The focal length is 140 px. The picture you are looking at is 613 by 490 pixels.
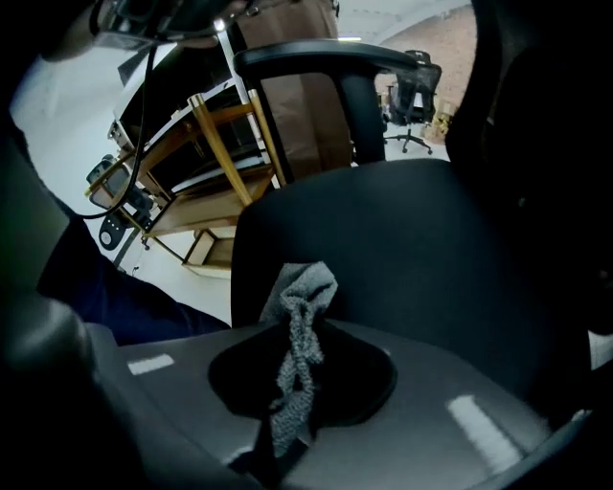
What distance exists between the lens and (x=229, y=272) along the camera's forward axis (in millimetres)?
637

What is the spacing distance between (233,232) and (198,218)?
49.0cm

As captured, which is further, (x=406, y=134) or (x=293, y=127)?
(x=406, y=134)

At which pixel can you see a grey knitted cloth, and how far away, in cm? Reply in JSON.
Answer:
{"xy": [302, 329], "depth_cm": 9.6}

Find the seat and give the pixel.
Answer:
(413, 240)

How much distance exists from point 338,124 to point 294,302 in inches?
21.56

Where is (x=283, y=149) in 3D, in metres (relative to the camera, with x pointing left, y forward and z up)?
(0.083, 0.456, 0.338)

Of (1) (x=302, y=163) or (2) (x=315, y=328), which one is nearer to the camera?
(2) (x=315, y=328)

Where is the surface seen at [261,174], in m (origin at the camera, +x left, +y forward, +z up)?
(0.162, 0.465, 0.246)

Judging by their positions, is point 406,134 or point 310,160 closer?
point 310,160

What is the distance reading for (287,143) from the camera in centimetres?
44.4

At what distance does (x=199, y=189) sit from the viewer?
0.576 meters

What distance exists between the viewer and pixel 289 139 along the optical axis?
0.437 metres

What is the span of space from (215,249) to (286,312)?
37.62 inches

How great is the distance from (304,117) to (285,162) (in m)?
0.172

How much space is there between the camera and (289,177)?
54.2cm

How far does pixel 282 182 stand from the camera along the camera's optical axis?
496 mm

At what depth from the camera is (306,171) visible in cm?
54.9

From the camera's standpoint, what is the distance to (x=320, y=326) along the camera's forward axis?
9.4cm
